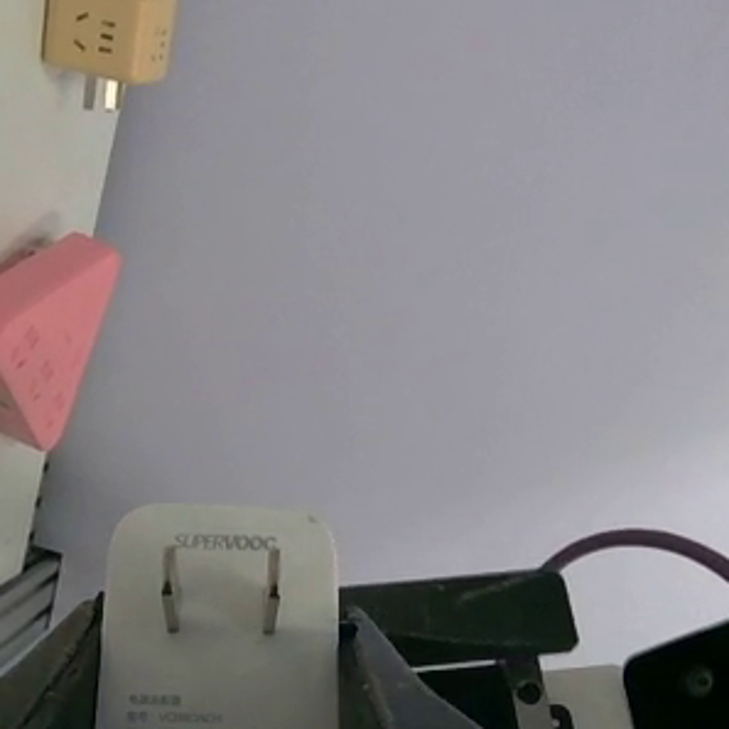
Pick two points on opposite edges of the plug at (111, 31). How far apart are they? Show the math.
Real size ~ 6.7 cm
Edge pixels: (46, 24), (170, 39)
Apparent size = sqrt((170 - 46)**2 + (39 - 24)**2) = 125 px
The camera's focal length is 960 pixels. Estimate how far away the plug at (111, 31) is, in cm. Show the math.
Depth = focal length * real size / apparent size = 960 * 6.7 / 125 = 51.5 cm
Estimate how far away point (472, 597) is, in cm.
23.2
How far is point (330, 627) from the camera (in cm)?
12.8
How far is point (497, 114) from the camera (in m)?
0.715
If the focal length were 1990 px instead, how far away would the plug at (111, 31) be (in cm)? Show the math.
Depth = focal length * real size / apparent size = 1990 * 6.7 / 125 = 106.7 cm
